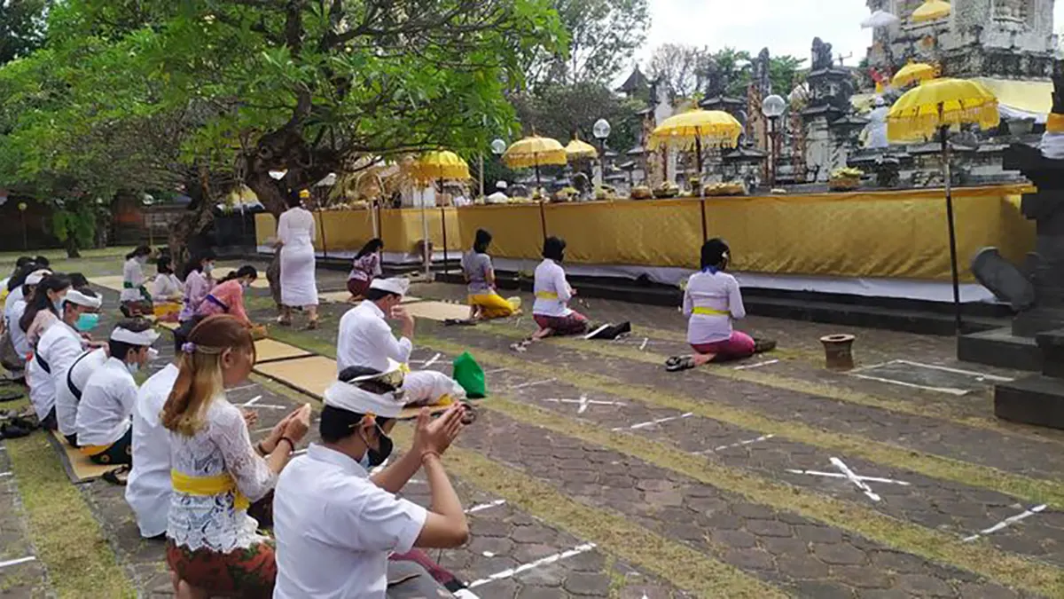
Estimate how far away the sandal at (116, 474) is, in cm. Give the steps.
Opposite edges: (100, 476), (131, 470)
Actual span ≈ 20.3 cm
Span in the image = √((131 − 100)² + (476 − 470)²) = 32 px
Focal length ≈ 850 px
Distance from the camera = focal length × actual span / span in the image = 850 × 20.3 / 32 = 539.2 cm
